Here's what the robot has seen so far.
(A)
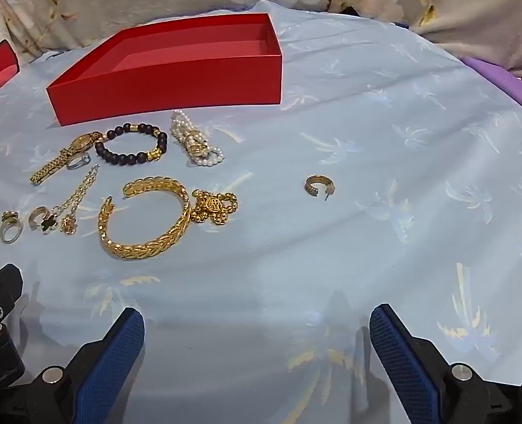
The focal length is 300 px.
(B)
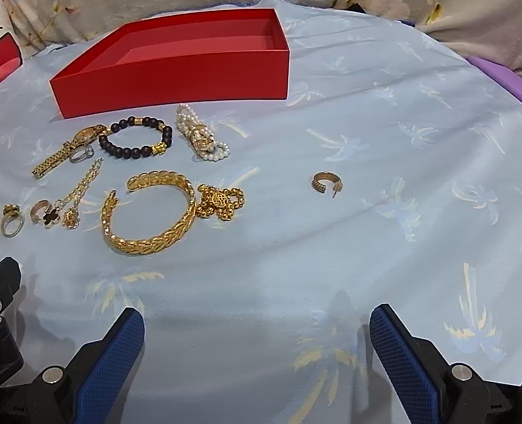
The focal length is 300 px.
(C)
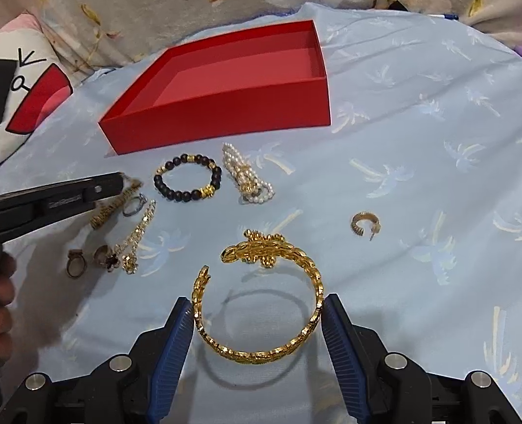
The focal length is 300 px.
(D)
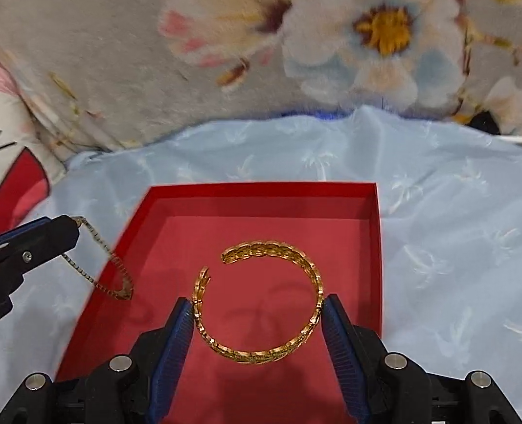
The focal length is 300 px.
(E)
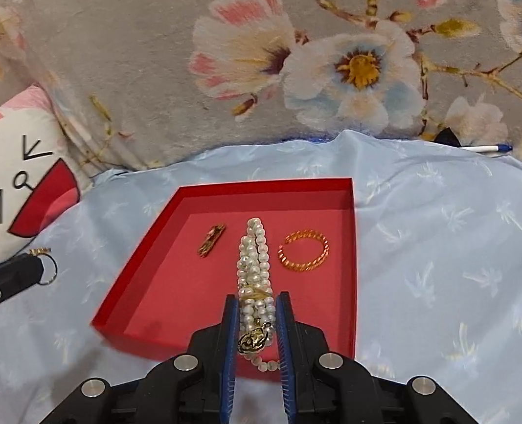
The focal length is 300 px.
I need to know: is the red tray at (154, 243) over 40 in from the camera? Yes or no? no
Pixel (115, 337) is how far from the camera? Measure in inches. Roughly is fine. around 10 in
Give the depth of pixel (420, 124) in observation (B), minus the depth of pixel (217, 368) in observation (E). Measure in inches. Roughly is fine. 7 in
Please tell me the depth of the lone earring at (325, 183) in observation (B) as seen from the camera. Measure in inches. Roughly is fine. around 7 in
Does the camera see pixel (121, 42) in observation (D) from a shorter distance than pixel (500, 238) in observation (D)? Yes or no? no
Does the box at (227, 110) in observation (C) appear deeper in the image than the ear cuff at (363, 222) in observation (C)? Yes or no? yes
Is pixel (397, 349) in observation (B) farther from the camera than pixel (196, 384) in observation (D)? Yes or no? no
